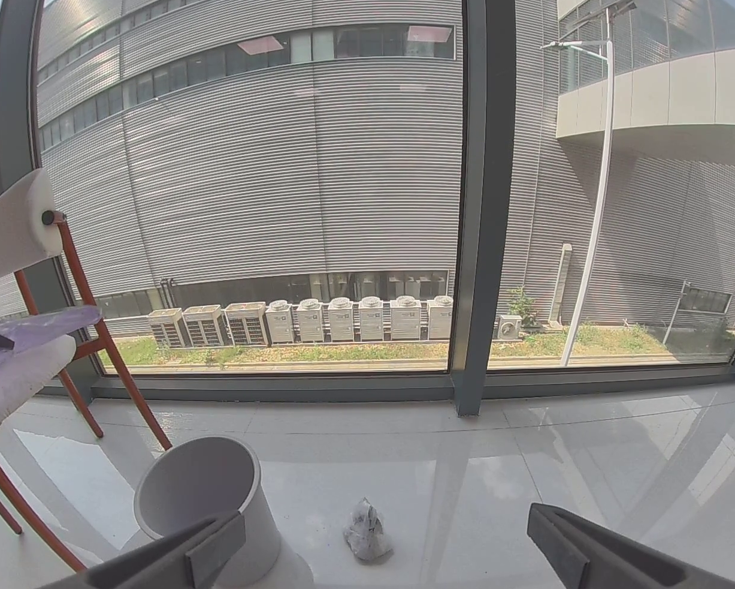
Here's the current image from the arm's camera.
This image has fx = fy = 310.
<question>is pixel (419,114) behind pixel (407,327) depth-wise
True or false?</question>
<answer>False</answer>
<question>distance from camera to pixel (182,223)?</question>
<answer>0.878 m</answer>
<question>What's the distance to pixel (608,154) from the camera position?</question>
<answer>0.736 m</answer>
